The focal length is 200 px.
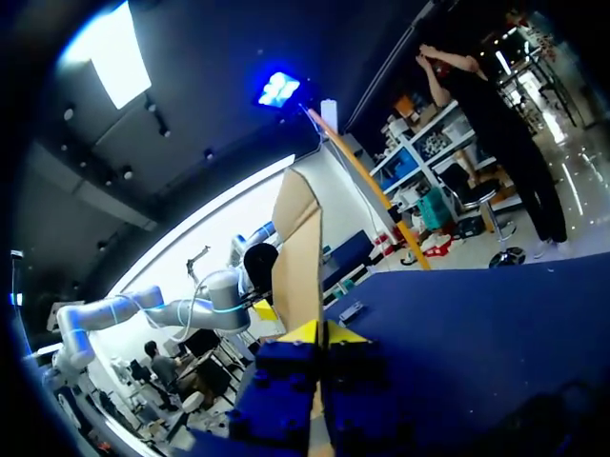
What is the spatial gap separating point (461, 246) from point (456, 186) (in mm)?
1006

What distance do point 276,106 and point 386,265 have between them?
293.2 centimetres

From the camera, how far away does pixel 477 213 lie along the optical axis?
1901 mm

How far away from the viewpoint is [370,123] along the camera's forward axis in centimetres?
304.7

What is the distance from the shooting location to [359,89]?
2548mm

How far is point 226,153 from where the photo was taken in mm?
3010

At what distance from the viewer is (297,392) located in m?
0.062

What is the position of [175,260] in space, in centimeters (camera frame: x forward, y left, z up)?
(286.3, 252.8, -27.9)

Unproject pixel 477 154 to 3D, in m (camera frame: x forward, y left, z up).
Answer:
(1.572, -1.826, 1.034)

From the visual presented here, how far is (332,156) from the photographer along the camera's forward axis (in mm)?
3586

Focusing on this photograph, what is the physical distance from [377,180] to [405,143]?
117.5 cm

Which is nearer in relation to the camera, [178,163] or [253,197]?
[178,163]

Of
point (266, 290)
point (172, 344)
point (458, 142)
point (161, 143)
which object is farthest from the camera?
point (172, 344)

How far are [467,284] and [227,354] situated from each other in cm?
247.5

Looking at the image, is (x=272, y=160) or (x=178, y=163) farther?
(x=272, y=160)

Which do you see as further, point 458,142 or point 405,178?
point 405,178

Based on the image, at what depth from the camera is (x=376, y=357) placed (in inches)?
3.01

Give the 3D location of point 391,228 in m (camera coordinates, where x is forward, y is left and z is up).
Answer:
(3.527, -1.339, 0.307)

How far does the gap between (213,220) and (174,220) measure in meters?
0.784

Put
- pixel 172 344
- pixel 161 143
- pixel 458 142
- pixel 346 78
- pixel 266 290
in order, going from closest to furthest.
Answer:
1. pixel 266 290
2. pixel 458 142
3. pixel 161 143
4. pixel 346 78
5. pixel 172 344

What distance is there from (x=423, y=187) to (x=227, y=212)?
316.9 centimetres

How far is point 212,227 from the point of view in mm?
3098

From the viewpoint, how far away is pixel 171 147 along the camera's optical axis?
1985 mm
